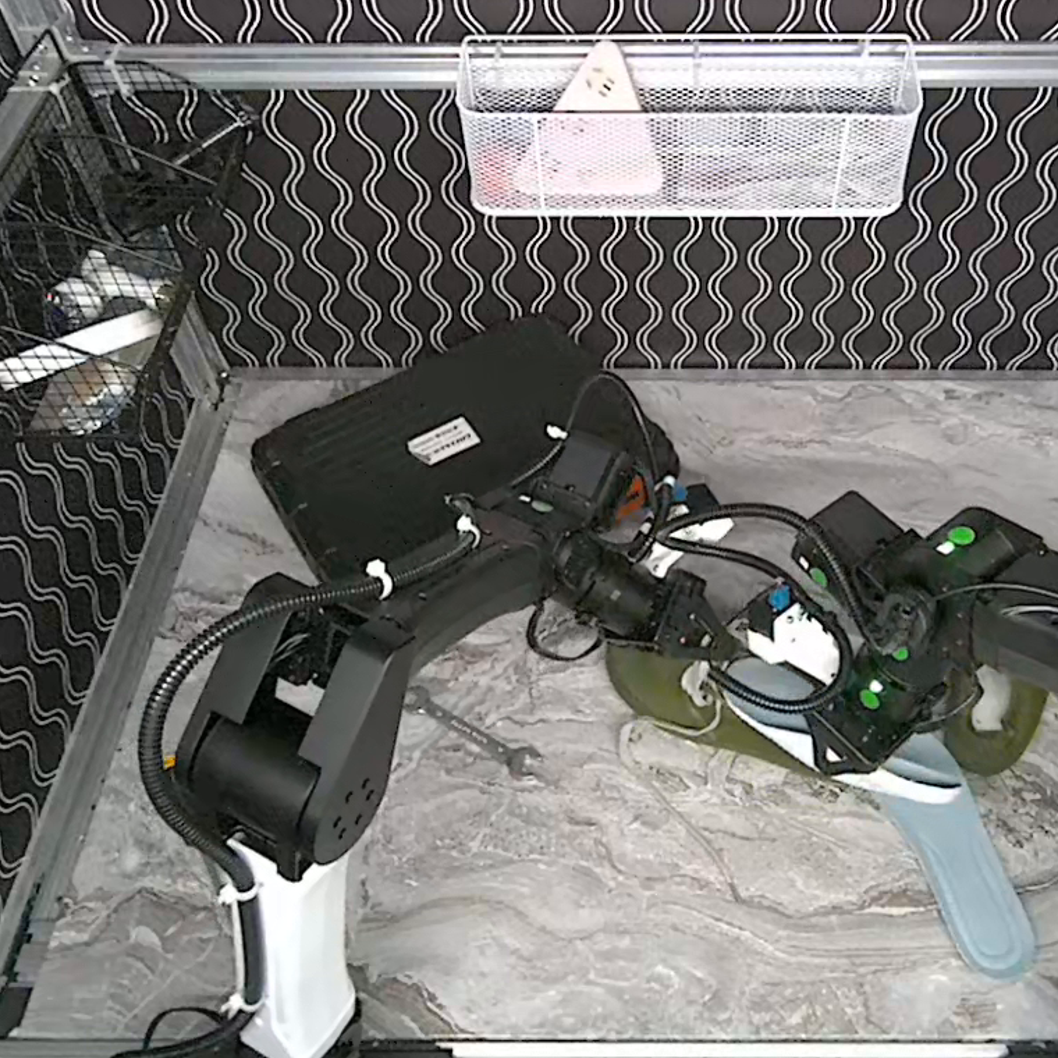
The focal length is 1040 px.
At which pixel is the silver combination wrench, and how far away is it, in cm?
(522, 758), 93.1 cm
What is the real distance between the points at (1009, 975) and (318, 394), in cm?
92.6
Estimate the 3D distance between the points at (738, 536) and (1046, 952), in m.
0.410
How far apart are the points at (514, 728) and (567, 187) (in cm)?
49.2
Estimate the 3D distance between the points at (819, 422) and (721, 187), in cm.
35.9
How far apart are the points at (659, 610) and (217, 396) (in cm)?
71.0
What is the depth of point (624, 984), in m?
0.820
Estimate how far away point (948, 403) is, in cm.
121.0
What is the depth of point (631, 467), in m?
0.817
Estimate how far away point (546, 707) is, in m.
0.968
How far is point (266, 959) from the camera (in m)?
0.587
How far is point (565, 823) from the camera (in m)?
0.898
